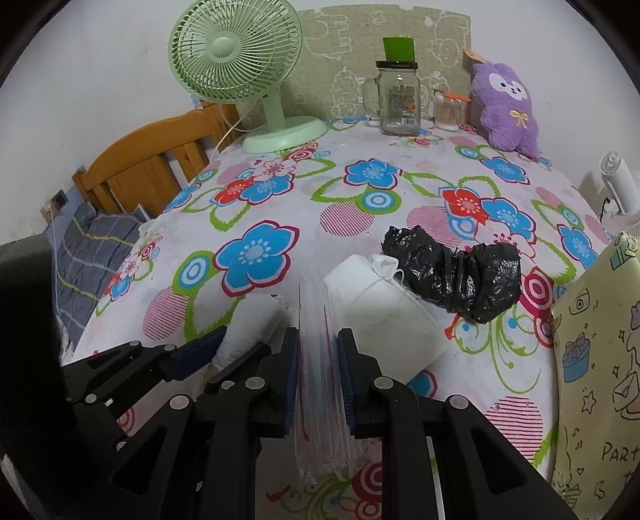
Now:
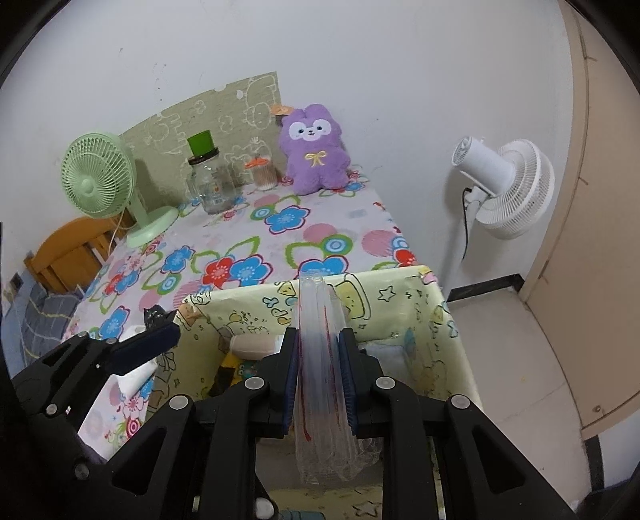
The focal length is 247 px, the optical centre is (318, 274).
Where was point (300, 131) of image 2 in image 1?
[502, 84]
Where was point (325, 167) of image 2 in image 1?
[527, 131]
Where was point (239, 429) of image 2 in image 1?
on the gripper
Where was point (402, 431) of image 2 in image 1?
on the gripper
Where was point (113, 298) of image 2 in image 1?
[242, 208]
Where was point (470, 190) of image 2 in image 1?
[609, 201]
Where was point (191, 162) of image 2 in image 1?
[382, 64]
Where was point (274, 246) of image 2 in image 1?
[518, 196]
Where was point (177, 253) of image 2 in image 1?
[365, 164]
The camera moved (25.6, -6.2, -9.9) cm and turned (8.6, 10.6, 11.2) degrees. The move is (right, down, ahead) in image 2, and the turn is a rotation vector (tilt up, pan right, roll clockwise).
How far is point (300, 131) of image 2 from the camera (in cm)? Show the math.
In image 1: (502, 84)
Lens distortion: too large to triangulate
Estimated depth ≈ 46.1 cm
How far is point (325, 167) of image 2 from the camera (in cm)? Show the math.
In image 1: (527, 131)
Lens distortion: too large to triangulate
Estimated depth ≈ 46.7 cm
